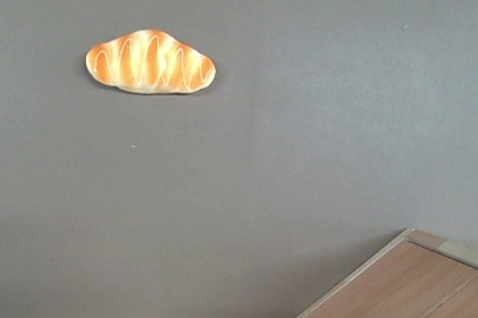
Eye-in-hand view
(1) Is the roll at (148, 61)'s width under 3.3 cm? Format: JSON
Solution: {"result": false}
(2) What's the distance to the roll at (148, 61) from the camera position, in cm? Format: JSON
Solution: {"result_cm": 54.8}
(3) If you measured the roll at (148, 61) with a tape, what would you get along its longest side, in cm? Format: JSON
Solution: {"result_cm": 13.7}
